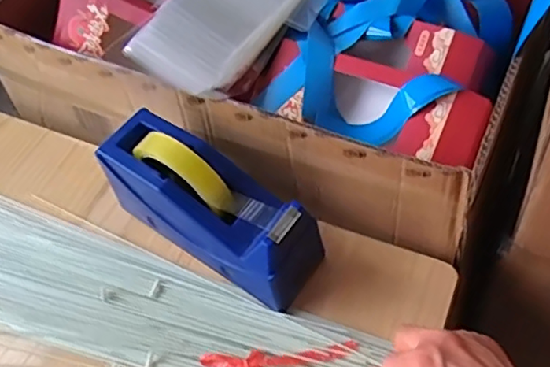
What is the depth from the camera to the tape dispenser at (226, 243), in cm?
52.3
